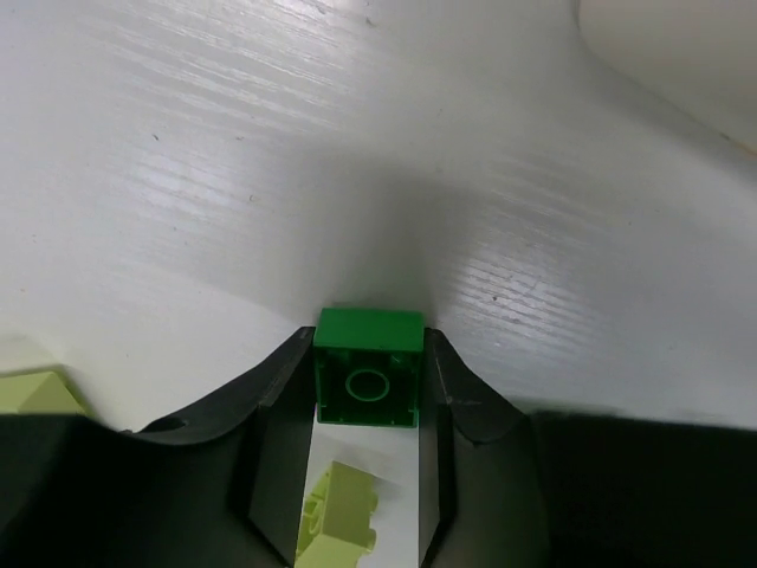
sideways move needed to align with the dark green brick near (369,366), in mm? 3 millimetres right.
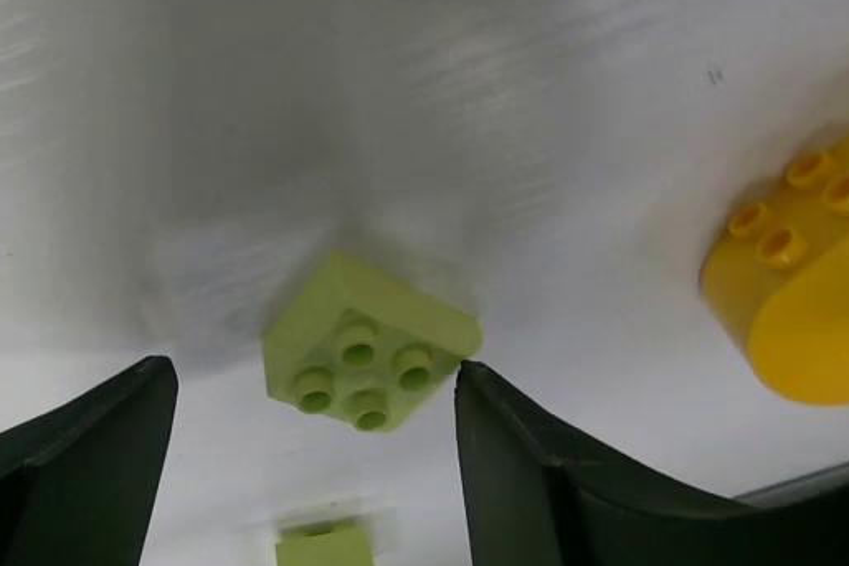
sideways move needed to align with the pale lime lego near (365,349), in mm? 14 millimetres right.
